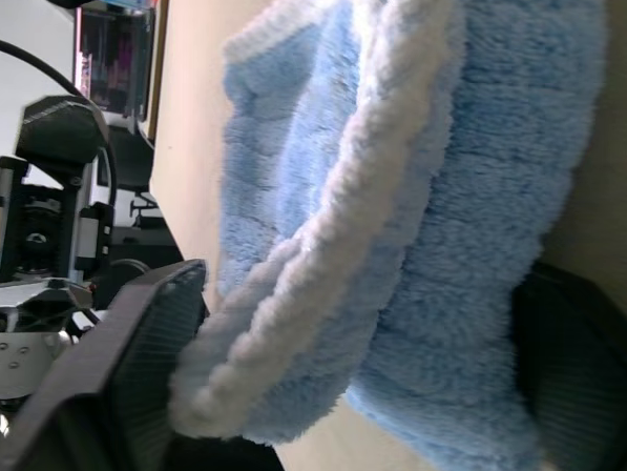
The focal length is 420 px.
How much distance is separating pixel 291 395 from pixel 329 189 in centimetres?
3.4

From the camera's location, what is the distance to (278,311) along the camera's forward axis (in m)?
0.063

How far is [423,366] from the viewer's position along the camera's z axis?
0.079m

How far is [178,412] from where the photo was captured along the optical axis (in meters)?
0.064

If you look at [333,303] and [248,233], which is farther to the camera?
[248,233]

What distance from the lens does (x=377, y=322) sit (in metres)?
0.082

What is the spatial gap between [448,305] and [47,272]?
0.181 m

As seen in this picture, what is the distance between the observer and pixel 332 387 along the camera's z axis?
0.241 feet

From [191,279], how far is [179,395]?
0.026 metres

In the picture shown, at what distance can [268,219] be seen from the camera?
6.08 inches

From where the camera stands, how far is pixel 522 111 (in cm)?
7.0

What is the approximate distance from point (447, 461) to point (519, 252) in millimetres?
45

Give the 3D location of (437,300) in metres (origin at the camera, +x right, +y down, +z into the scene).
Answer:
(0.023, 0.012, 0.076)

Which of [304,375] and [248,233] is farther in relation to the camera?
[248,233]

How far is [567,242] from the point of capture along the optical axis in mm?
81

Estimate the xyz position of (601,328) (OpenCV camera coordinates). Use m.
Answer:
(0.044, 0.014, 0.063)

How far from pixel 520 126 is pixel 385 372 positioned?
51 millimetres

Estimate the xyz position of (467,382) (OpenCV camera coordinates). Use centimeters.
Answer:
(2.9, 2.8, 7.9)

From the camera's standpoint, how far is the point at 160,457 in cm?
6.5

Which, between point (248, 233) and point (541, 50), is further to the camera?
point (248, 233)
